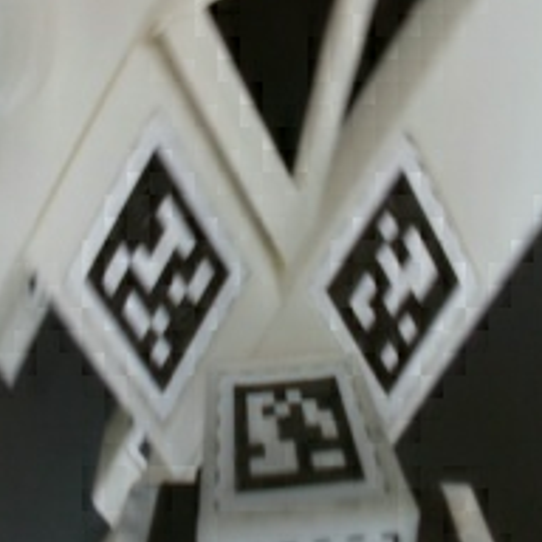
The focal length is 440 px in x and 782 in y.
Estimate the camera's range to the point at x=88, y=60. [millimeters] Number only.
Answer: 74
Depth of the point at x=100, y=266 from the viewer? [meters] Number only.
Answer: 0.080
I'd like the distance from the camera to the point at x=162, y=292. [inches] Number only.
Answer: 3.2
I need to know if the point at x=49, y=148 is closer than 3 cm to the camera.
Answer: no
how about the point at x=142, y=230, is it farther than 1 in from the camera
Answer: yes
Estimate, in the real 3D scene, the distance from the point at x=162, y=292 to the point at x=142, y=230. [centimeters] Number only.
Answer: 0.7
